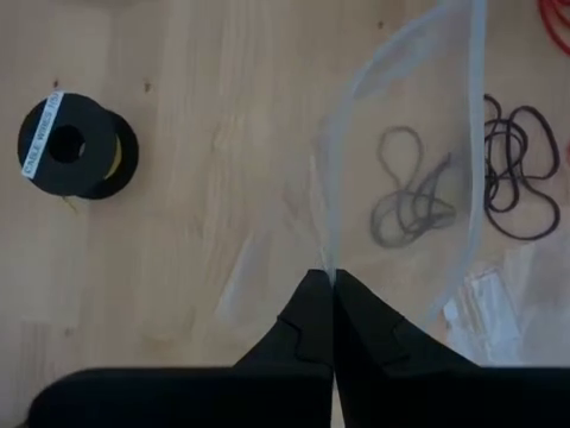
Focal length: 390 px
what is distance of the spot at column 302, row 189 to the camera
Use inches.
Around 10.7 in.
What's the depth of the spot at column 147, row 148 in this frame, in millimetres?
Depth: 284 mm.
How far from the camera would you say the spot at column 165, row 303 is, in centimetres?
I'd say 27.8 cm.
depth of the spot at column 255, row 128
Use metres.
0.277 m, roughly.
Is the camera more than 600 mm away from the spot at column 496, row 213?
No
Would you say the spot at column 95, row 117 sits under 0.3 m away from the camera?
Yes
